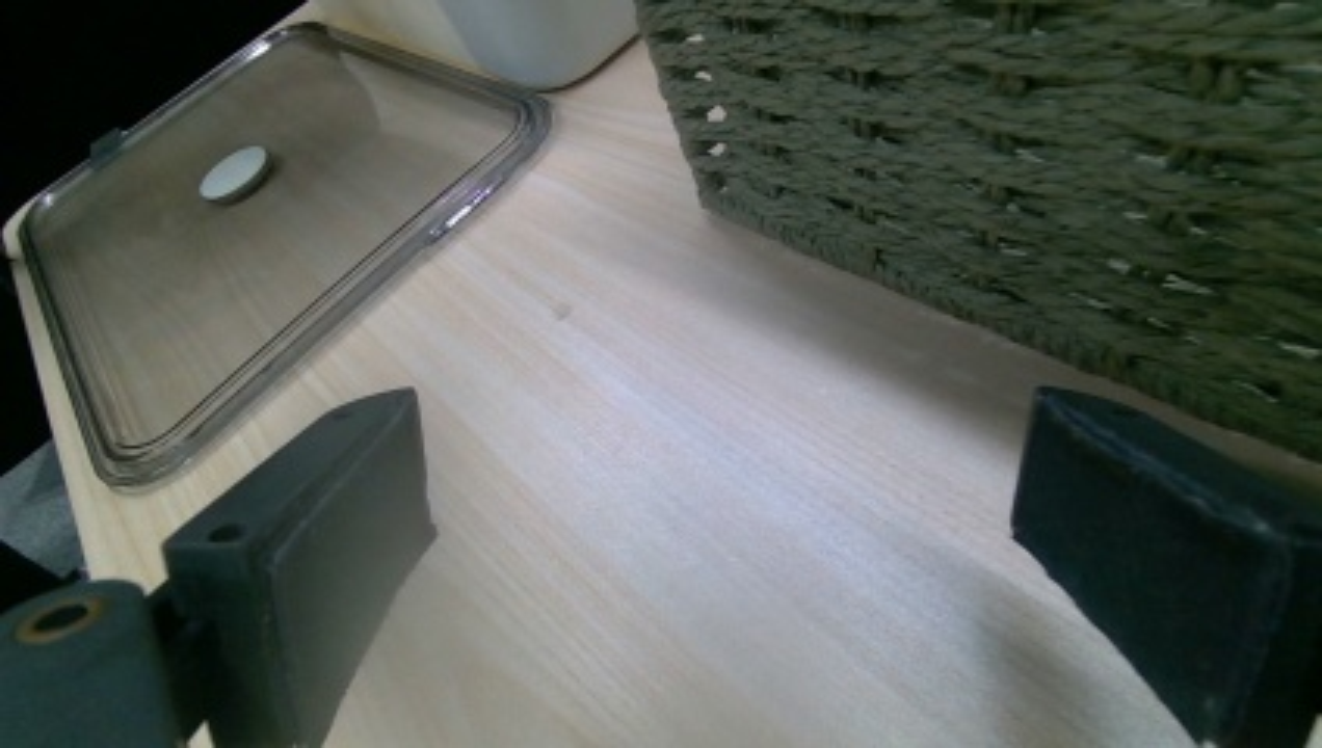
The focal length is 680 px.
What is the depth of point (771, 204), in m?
0.17
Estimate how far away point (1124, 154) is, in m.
0.10
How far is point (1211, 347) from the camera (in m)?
0.11
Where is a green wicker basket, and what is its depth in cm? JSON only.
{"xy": [1042, 160], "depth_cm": 11.1}
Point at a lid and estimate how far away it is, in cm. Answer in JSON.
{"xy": [241, 213], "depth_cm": 30.6}
